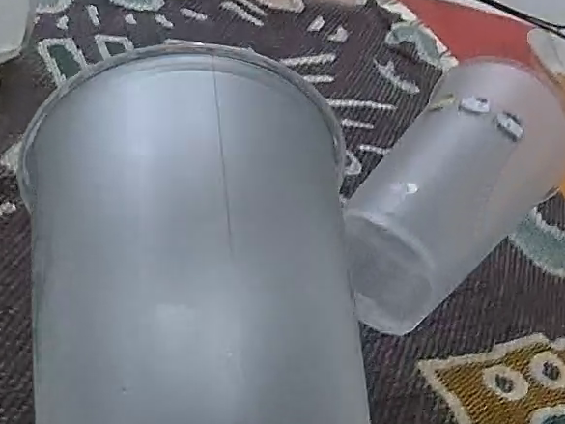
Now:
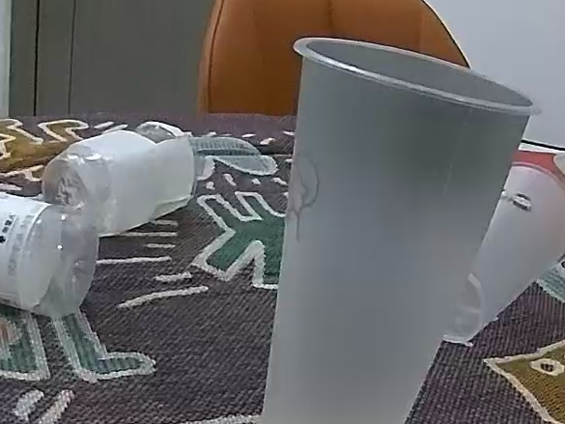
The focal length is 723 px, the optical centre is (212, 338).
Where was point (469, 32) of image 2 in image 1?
out of view
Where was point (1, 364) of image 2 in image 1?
out of view
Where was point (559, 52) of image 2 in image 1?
out of view
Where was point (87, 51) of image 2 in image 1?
out of view
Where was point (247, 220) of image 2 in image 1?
hidden
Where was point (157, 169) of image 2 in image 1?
out of view
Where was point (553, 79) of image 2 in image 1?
out of view
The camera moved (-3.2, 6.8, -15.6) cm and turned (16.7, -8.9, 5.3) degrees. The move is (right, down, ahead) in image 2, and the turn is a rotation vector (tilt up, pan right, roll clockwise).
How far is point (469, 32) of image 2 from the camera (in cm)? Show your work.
Match in image 1: out of view, so can't triangulate
Depth ≈ 135.9 cm
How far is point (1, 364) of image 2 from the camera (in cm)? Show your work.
Match in image 1: out of view, so can't triangulate
Depth ≈ 35.8 cm
